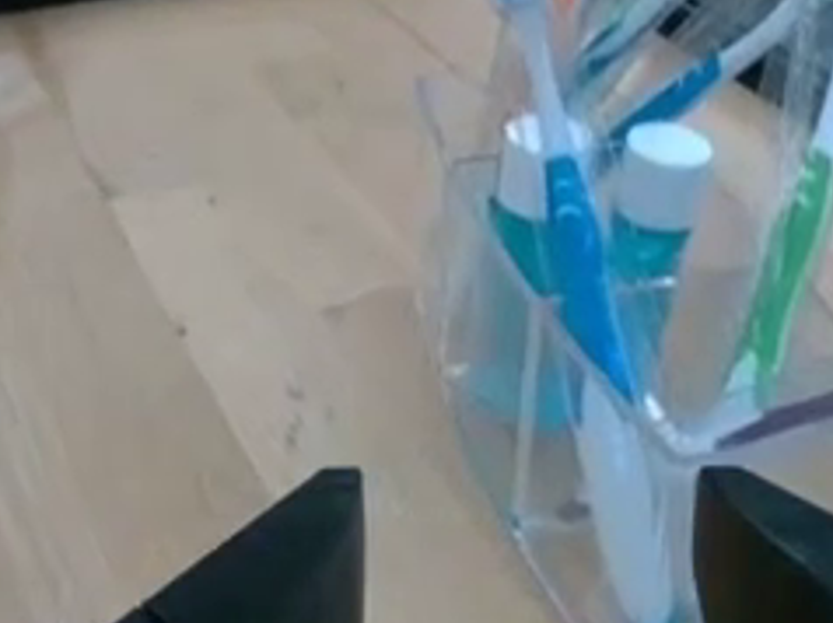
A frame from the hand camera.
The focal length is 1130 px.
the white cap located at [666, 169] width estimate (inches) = 0.9
